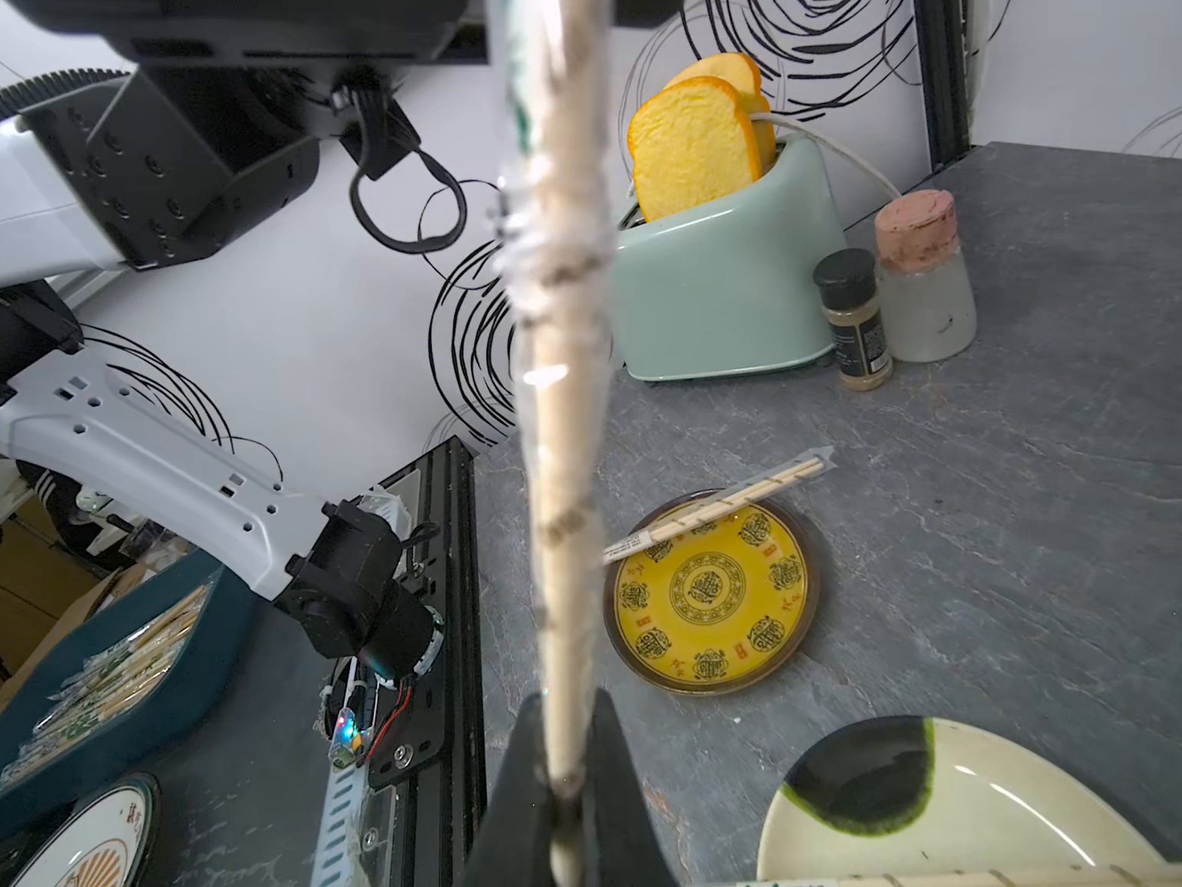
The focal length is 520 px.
Not the length, the width: how wide is the yellow plate near <709, 599>?
Answer: 14.2cm
How far from the camera would you say the yellow plate near <709, 599> is?
Answer: 36.2cm
